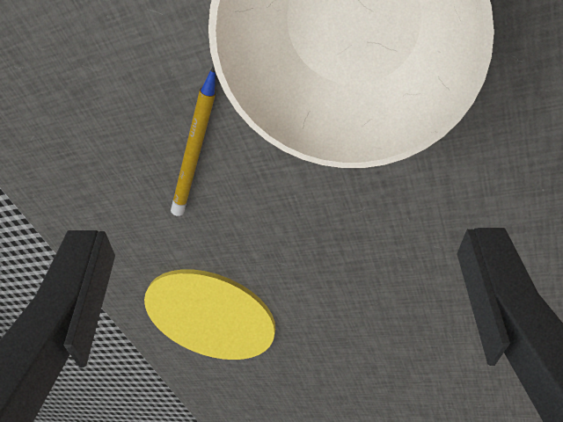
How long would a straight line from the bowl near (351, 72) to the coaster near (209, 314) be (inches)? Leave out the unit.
8.7
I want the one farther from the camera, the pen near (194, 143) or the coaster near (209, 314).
coaster
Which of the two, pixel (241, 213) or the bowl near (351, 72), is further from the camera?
pixel (241, 213)
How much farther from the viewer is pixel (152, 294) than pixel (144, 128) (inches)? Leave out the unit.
3.8
